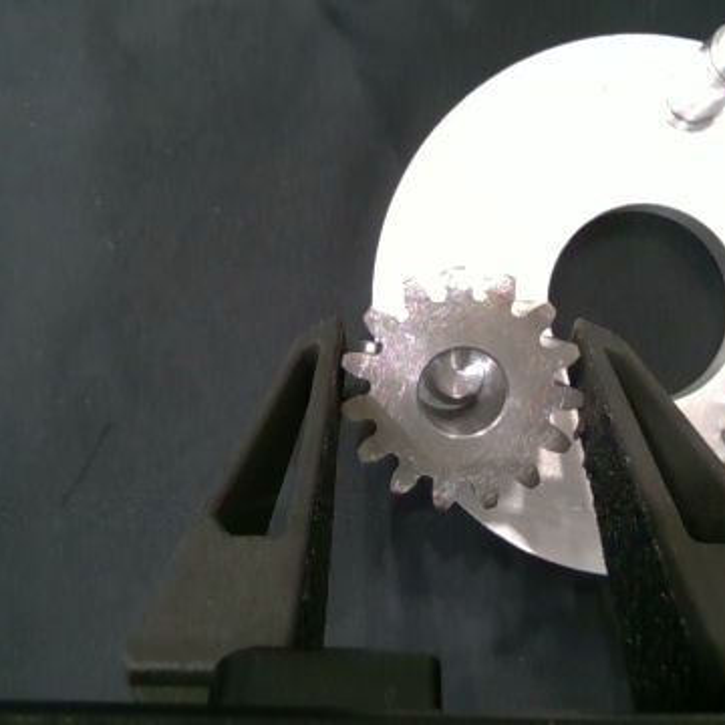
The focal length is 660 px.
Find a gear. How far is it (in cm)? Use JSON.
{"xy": [496, 351], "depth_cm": 10.9}
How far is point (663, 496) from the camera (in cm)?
8.5
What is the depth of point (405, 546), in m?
0.17
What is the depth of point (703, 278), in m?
0.17
